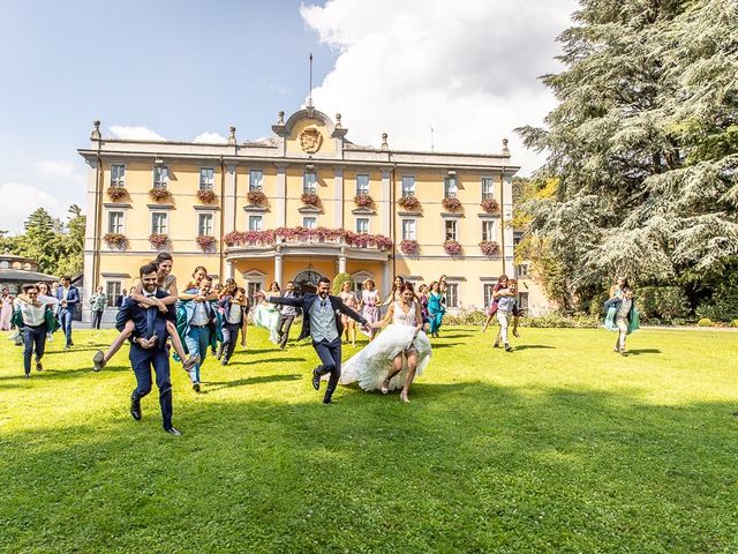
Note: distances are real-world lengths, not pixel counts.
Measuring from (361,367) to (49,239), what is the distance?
2439 inches

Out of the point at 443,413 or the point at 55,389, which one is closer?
the point at 443,413

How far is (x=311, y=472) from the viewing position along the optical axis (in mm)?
4324

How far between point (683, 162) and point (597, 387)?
827 inches

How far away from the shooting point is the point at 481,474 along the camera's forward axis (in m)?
4.34

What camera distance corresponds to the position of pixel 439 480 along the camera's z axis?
4.22 m

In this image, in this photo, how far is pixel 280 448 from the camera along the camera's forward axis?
4910 millimetres

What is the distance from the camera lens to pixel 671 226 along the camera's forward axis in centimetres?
2073

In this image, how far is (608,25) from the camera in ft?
77.1

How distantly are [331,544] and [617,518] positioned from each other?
2318 mm

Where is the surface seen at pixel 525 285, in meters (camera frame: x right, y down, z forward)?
(12.01, 0.66, 34.25)

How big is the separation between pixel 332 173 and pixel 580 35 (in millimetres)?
17010

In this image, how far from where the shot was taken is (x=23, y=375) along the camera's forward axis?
8852mm

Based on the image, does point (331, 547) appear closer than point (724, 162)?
Yes

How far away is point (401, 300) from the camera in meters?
7.85

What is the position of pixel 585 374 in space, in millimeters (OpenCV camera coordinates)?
(4532, 2042, 9336)

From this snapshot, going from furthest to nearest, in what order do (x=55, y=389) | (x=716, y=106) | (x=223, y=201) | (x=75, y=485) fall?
(x=223, y=201)
(x=716, y=106)
(x=55, y=389)
(x=75, y=485)

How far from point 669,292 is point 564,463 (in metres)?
23.4

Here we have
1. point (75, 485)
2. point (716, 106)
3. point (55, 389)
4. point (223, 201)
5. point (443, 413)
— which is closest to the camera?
point (75, 485)

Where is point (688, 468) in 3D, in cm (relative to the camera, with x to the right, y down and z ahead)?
(329, 196, 459)

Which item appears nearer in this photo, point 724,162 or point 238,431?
point 238,431

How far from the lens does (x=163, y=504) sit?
12.2 feet

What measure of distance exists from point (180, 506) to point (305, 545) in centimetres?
122
